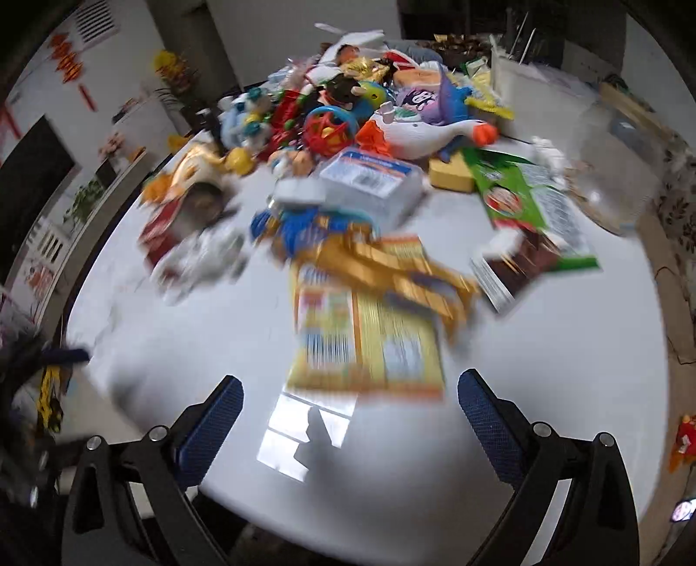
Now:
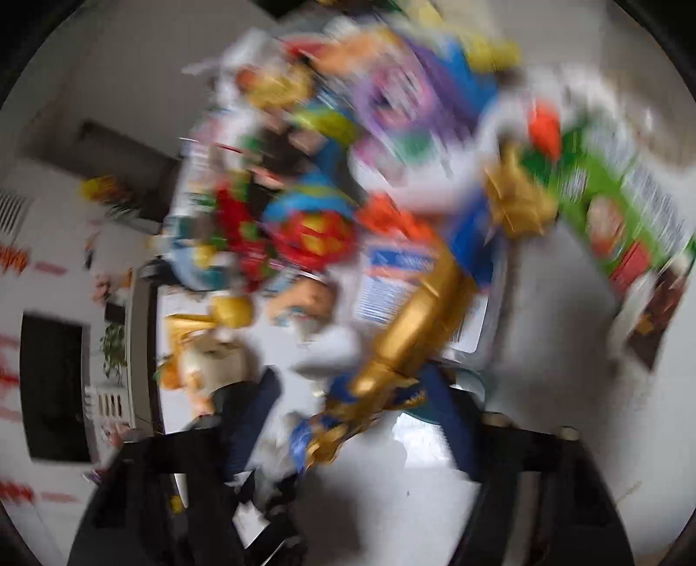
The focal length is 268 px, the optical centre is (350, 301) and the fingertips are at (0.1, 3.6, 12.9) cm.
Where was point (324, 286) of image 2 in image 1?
[312, 160]
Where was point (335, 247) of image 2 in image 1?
[335, 142]
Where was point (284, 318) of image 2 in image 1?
[280, 158]
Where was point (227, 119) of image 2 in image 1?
[320, 69]
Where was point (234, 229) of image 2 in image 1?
[281, 119]
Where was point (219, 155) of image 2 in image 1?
[302, 81]
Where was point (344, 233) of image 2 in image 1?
[344, 139]
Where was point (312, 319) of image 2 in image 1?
[293, 170]
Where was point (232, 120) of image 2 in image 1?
[323, 70]
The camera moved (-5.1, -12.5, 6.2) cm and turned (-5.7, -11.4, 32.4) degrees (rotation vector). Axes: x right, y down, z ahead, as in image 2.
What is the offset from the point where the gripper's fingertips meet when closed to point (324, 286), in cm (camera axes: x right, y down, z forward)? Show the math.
Same point in image 1: (312, 160)
Lens distortion: too large to triangulate
Depth ≈ 18.4 cm
Right of the camera = (x − centre x) × depth / focal length = (324 − 350) × 18.4 / 268 = -1.8 cm
Down from the camera = (y − centre y) × depth / focal length = (286 − 301) × 18.4 / 268 = -1.0 cm
From the fingertips = (right, down, depth) − fingertips = (-1.8, -1.0, 18.4) − (0.1, 3.6, 12.9) = (-1.9, -4.6, 5.5) cm
Between the fingers? no
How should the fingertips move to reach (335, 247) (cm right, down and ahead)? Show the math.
Same point in image 1: (335, 142)
Lens distortion: too large to triangulate
Depth ≈ 15.5 cm
Right of the camera = (x − centre x) × depth / focal length = (335 − 350) × 15.5 / 268 = -0.9 cm
Down from the camera = (y − centre y) × depth / focal length = (247 − 301) × 15.5 / 268 = -3.1 cm
From the fingertips = (right, down, depth) − fingertips = (-0.9, -3.1, 15.5) − (0.1, 3.6, 12.9) = (-1.0, -6.7, 2.6) cm
Between the fingers? no
